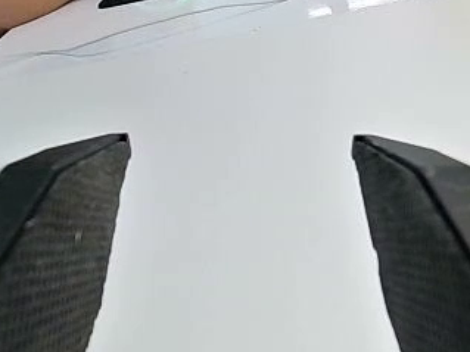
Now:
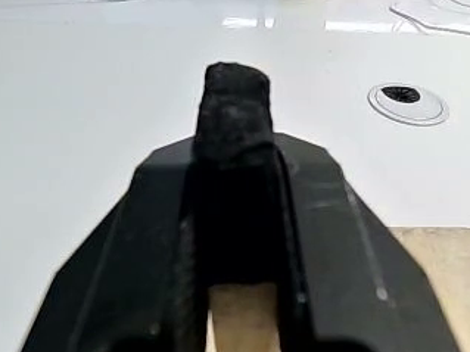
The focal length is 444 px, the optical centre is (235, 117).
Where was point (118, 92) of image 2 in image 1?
[356, 83]
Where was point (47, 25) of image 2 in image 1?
[241, 37]
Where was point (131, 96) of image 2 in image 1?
[373, 85]
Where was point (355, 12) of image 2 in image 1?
out of view
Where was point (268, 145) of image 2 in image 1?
on the gripper
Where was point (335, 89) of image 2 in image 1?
out of view
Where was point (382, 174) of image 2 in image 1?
out of view
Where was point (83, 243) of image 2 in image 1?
on the gripper
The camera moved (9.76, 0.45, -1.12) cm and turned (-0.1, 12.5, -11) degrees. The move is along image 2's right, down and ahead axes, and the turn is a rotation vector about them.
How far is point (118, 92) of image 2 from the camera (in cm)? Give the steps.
Match in image 1: (356, 83)
Lens distortion: small
Corrected for the turn = (356, 83) rotated by (0.1, -12.5, 11) degrees = (261, 97)
Disparity in x = 261 - 118 = 143 px
Pixels from centre = 261 - 235 = 26 px
Depth = (focal length × move right - pixels from centre × move ahead) / disparity = (444 × 9.76 - 26 × (-1.12)) / 143 = (4333.44 - (-29.12)) / 143 = 4362.56 / 143 = 30.5 cm
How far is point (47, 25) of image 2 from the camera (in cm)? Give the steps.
Match in image 1: (241, 37)
Lens distortion: small
Corrected for the turn = (241, 37) rotated by (0.1, -12.5, 11) degrees = (159, 28)
Disparity in x = 159 - 47 = 112 px
Pixels from centre = 159 - 235 = -76 px
Depth = (focal length × move right - pixels from centre × move ahead) / disparity = (444 × 9.76 - (-76) × (-1.12)) / 112 = (4333.44 - 85.12) / 112 = 4248.32 / 112 = 37.9 cm
